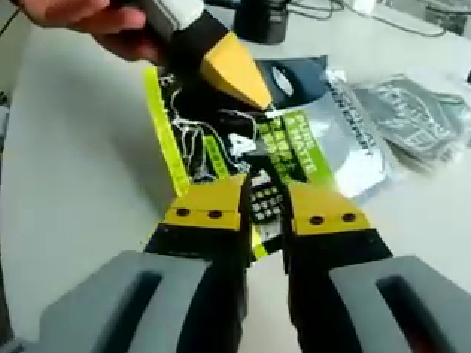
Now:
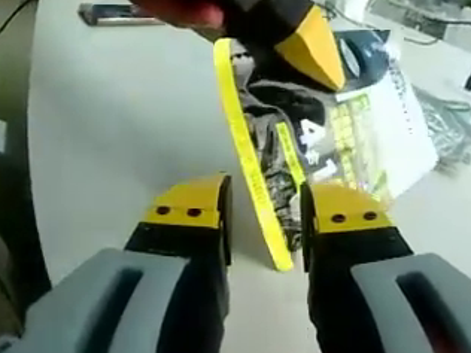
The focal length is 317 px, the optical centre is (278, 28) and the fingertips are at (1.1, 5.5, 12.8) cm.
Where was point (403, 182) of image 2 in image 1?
[358, 186]
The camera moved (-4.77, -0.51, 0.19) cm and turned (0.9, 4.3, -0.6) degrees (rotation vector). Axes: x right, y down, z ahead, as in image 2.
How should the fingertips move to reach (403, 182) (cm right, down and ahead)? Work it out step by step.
In image 1: (358, 186)
Lens distortion: too large to triangulate
Depth ≈ 18.2 cm
Right of the camera ≈ 8.4 cm
Down from the camera ≈ 10.3 cm
Offset = (right, down, depth) - fingertips = (8.4, 10.3, 18.2) - (1.1, 5.5, 12.8) = (7.3, 4.8, 5.4) cm
Is that point where the fingertips would close? no
